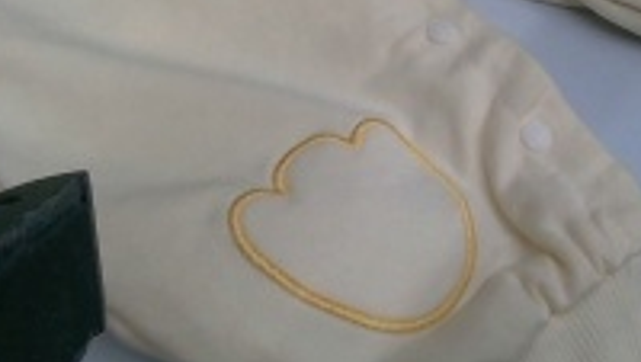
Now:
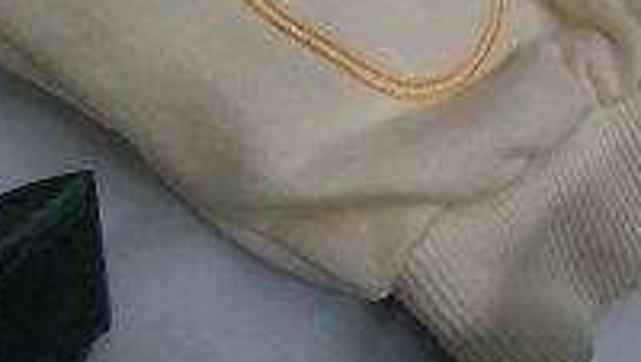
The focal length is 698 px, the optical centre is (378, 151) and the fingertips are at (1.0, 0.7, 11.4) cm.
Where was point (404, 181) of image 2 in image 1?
out of view
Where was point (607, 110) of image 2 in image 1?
[560, 319]
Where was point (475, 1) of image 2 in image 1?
[453, 248]
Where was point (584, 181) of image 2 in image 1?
out of view
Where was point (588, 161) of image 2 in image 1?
[548, 361]
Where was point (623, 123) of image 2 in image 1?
[574, 327]
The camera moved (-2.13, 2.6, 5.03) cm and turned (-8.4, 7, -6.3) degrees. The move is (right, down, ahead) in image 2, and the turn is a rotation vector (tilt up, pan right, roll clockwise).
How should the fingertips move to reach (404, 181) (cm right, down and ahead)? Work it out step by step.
Match in image 1: out of view, so can't triangulate
Depth by eye ≈ 10.1 cm
Right of the camera = (x − centre x) × depth / focal length = (404 − 378) × 10.1 / 698 = 0.4 cm
Down from the camera = (y − centre y) × depth / focal length = (181 − 151) × 10.1 / 698 = 0.4 cm
Offset = (right, down, depth) − fingertips = (0.4, 0.4, 10.1) − (1.0, 0.7, 11.4) = (-0.6, -0.3, -1.3) cm
Between the fingers? yes
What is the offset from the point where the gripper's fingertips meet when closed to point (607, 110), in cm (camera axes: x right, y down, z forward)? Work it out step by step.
Match in image 1: (560, 319)
Lens distortion: small
Corrected for the turn = (560, 319) rotated by (8.4, -7, 6.3) degrees = (455, 225)
Disparity in x = 455 − 607 = -152 px
Pixels from centre = 455 − 378 = 77 px
Depth = (focal length × move right − pixels from centre × move ahead) / disparity = (698 × (-2.13) − 77 × 5.03) / (-152) = (-1486.74 − 387.31) / (-152) = -1874.05 / (-152) = 12.3 cm
Right of the camera = (x − centre x) × depth / focal length = (607 − 378) × 12.3 / 698 = 4.0 cm
Down from the camera = (y − centre y) × depth / focal length = (110 − 151) × 12.3 / 698 = -0.7 cm
Offset = (right, down, depth) − fingertips = (4.0, -0.7, 12.3) − (1.0, 0.7, 11.4) = (3.0, -1.4, 0.9) cm
Between the fingers? maybe
